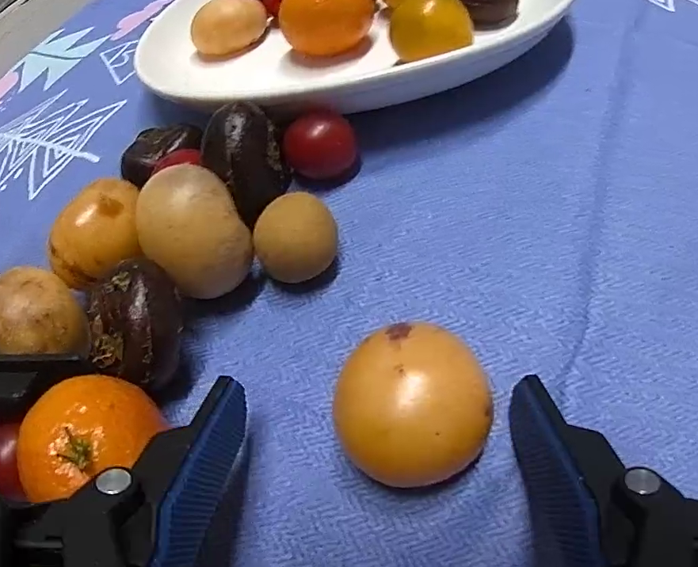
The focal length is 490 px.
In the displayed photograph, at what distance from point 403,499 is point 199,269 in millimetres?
86

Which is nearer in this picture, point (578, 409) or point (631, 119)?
point (578, 409)

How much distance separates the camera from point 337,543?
10.9 centimetres

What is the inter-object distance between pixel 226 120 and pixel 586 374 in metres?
0.14

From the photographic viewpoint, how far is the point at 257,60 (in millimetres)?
248

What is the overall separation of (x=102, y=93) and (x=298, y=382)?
0.28 m

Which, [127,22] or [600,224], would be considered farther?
[127,22]

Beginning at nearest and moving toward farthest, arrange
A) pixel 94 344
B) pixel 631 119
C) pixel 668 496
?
1. pixel 668 496
2. pixel 94 344
3. pixel 631 119

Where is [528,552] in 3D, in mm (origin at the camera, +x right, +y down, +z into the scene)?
(42, 65, 98)

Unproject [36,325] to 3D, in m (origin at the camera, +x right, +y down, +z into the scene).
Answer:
(-0.096, 0.014, 0.128)

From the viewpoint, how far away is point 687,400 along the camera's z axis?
0.11 meters

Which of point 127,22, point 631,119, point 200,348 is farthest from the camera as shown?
point 127,22

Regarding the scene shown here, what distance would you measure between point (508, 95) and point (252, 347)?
15.2cm

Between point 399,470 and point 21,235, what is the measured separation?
22.7 centimetres

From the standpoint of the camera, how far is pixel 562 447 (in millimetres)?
83

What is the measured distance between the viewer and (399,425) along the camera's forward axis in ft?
0.33

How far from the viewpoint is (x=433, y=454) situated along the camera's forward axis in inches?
3.96

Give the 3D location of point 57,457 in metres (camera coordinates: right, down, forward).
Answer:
(-0.070, 0.042, 0.096)

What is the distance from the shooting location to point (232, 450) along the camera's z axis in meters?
0.11

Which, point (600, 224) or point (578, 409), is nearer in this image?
point (578, 409)

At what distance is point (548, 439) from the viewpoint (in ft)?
0.29

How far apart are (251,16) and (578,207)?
8.16 inches

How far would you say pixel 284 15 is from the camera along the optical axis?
0.21 meters
